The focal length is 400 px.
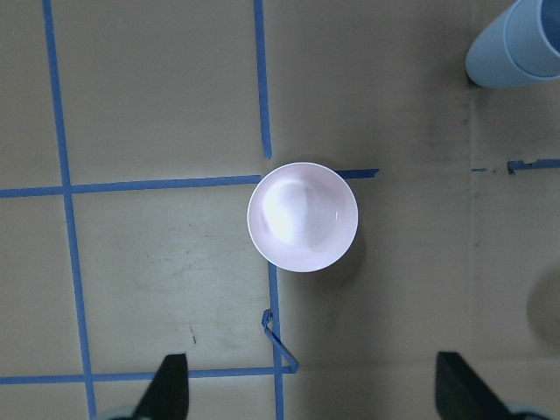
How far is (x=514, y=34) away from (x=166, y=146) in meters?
0.37

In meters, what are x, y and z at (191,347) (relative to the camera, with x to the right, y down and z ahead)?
(-0.115, 0.172, 0.503)

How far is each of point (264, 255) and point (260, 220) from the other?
0.155 ft

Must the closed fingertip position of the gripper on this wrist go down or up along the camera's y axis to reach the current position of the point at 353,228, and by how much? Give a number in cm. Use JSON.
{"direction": "up", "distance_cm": 3.8}

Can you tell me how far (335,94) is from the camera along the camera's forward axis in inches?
18.16

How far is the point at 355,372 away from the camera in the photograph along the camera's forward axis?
50.3 cm

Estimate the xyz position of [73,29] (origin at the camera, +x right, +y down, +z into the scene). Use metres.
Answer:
(-0.237, -0.204, 0.456)

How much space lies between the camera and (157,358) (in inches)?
19.90

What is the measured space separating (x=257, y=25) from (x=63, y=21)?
22.0 centimetres

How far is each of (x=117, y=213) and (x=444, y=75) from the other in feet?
1.35

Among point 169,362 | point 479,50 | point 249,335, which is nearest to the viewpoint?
point 169,362

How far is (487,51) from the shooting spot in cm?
39.2

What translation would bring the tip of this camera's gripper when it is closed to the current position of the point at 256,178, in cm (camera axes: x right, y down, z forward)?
(-4.4, -9.4, 31.4)

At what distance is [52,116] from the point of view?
46.9 cm

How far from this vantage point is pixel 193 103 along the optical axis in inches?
18.30

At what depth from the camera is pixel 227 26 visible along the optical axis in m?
0.45

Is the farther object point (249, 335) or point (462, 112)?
point (249, 335)

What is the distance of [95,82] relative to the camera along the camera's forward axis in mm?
463

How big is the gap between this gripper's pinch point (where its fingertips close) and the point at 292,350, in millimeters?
360

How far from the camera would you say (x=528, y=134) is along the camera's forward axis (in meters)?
0.46

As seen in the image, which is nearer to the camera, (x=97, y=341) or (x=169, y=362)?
(x=169, y=362)

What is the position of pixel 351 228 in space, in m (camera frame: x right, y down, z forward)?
(0.073, 0.021, 0.437)

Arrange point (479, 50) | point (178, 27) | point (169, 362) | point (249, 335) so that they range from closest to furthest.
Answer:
1. point (169, 362)
2. point (479, 50)
3. point (178, 27)
4. point (249, 335)

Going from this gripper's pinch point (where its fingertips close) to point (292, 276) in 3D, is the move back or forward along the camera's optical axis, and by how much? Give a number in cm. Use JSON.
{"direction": "forward", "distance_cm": 32.9}

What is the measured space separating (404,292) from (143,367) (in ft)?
1.10

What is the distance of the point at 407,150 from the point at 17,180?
18.12 inches

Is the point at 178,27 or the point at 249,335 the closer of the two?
the point at 178,27
